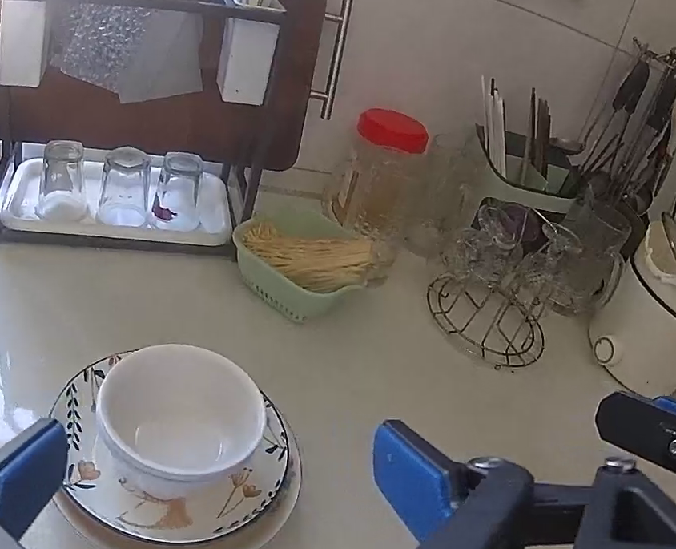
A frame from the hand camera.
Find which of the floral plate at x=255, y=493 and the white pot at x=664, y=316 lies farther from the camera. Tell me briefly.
The white pot, by depth.

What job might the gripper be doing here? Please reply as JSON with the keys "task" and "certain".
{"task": "possibly picking up or arranging the stacked dishes on the counter", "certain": false}

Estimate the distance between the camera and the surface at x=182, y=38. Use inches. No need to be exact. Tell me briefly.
21 in.

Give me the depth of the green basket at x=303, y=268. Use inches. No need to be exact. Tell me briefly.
Around 25 in.

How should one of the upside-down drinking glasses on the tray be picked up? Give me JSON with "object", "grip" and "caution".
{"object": "upside-down drinking glass on the white tray", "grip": "close gently around the sides and lift straight up", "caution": "glass can break, so use light force and avoid knocking the neighbouring glasses or the rack"}

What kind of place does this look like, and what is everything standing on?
It looks like a kitchen, with everything standing on a pale, smooth countertop against a tiled wall.

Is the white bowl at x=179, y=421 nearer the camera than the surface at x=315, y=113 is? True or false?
true

